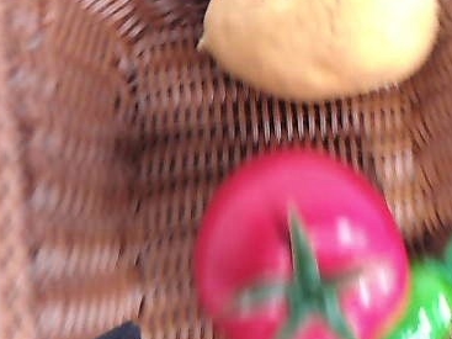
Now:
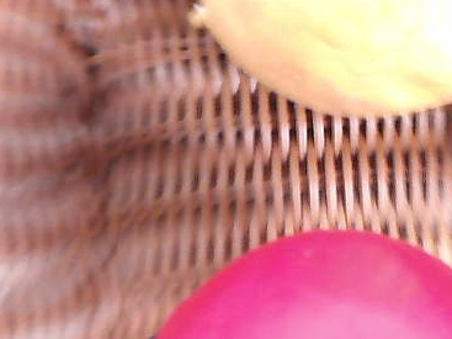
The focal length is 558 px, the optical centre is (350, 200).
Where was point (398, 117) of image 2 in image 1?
[327, 112]
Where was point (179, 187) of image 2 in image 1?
[185, 164]
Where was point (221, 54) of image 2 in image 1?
[214, 79]
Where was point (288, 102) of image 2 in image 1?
[257, 106]
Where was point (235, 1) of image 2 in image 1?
[220, 31]
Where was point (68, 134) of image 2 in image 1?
[114, 127]
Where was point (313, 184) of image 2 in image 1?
hidden
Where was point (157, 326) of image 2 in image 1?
[167, 261]
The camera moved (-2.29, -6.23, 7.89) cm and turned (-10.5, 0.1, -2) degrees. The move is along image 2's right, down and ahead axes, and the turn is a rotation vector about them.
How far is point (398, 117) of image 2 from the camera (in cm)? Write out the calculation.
Match in image 1: (327, 112)
Lens distortion: small
Corrected for the turn = (327, 112) rotated by (10.5, -0.1, 2) degrees = (330, 2)
Shift in y = 2 - 117 = -115 px
Pixels from centre = 2 - 200 = -198 px
Depth = (focal length · move down - pixels from centre · move ahead) / shift = (558 · (-6.23) - (-198) · 7.89) / (-115) = (-3476.34 - (-1562.22)) / (-115) = -1914.12 / (-115) = 16.6 cm
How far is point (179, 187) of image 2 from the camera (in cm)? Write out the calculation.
Match in image 1: (185, 164)
Lens distortion: small
Corrected for the turn = (185, 164) rotated by (10.5, -0.1, 2) degrees = (182, 53)
Shift in y = 53 - 187 = -134 px
Pixels from centre = 53 - 200 = -147 px
Depth = (focal length · move down - pixels from centre · move ahead) / shift = (558 · (-6.23) - (-147) · 7.89) / (-134) = (-3476.34 - (-1159.83)) / (-134) = -2316.51 / (-134) = 17.3 cm
